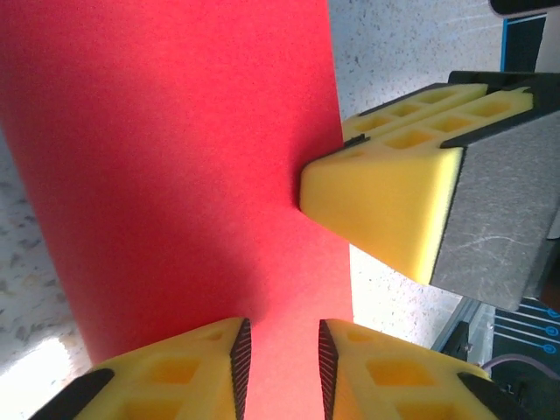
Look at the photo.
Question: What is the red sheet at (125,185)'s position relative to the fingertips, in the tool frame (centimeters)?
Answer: left: 4.1cm; up: 3.9cm; forward: 1.2cm

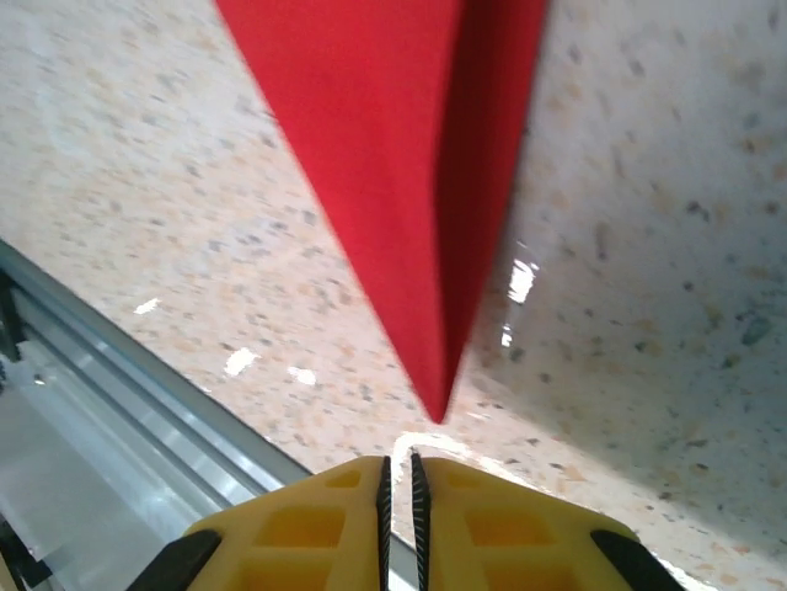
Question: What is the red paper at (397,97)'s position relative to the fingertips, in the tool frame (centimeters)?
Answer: left: 0.1cm; up: 6.6cm; forward: 3.4cm

